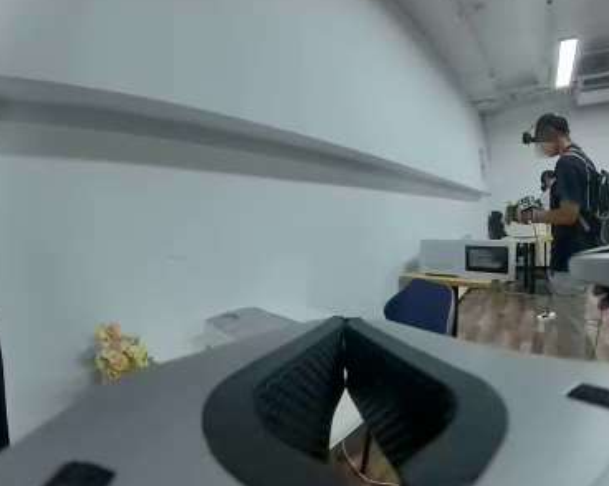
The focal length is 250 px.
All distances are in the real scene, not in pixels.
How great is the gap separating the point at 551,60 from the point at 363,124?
365.1 cm

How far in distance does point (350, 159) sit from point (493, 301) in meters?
2.623

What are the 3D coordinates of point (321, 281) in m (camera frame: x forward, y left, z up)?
(1.201, -0.081, -0.187)

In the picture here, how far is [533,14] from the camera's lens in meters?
1.283

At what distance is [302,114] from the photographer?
0.864 meters

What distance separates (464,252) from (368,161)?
0.821 meters

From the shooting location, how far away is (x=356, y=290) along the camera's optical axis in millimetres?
1376

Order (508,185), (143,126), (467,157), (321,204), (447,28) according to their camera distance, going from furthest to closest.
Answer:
(508,185)
(467,157)
(447,28)
(321,204)
(143,126)

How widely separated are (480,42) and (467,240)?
2.629 metres

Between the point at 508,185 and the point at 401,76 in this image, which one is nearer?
the point at 401,76

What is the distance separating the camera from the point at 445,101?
2089 mm

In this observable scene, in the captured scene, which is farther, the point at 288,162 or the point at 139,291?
the point at 288,162

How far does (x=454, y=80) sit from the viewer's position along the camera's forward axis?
7.964 ft

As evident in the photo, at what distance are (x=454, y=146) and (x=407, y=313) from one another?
198.3 centimetres

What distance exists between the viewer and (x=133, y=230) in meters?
0.683

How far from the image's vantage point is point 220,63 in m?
0.640

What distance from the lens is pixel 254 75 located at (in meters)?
0.719

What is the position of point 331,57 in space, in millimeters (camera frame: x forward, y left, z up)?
(957, -110, 860)

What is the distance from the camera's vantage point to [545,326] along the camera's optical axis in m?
1.713

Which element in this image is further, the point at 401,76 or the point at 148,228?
the point at 401,76

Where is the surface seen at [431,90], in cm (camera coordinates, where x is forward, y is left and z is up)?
(179.8, -112.9, 136.1)

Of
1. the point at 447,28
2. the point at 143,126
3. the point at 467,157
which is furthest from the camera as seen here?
the point at 467,157

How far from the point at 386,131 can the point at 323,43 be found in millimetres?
591
